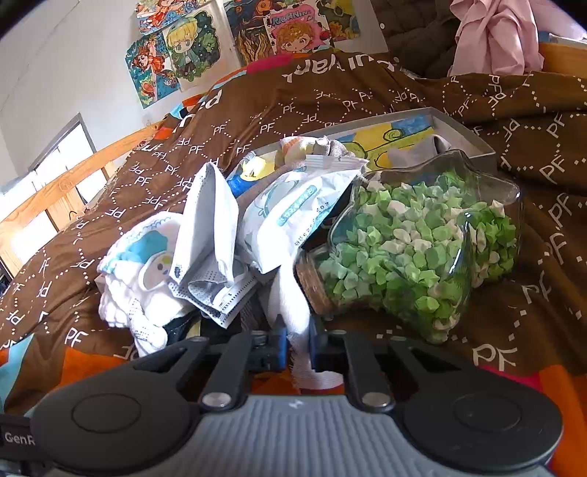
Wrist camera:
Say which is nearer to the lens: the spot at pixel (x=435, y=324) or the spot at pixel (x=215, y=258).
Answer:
The spot at pixel (x=435, y=324).
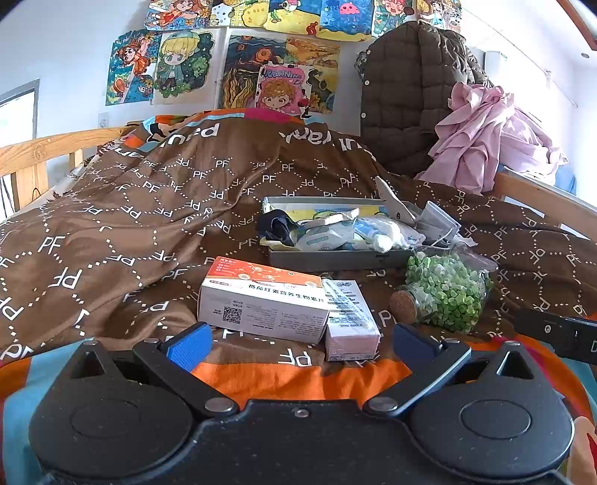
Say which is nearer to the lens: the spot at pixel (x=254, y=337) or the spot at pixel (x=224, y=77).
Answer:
The spot at pixel (x=254, y=337).
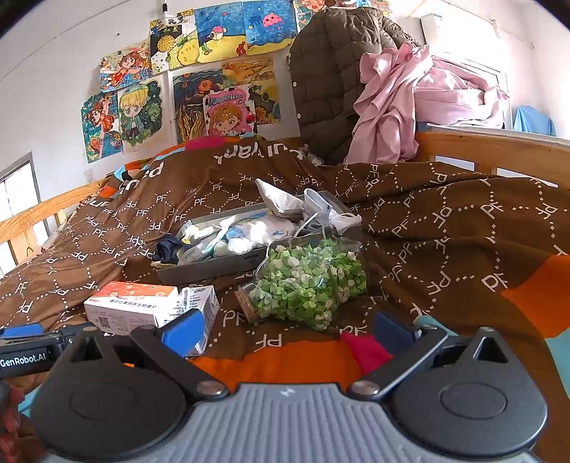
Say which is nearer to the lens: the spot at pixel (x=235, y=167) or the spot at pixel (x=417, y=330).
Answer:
The spot at pixel (x=417, y=330).
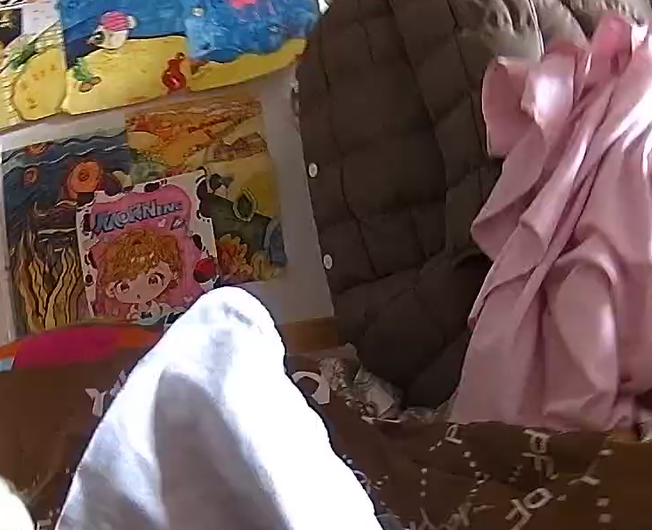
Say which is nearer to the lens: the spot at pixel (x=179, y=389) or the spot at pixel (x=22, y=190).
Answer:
The spot at pixel (x=179, y=389).
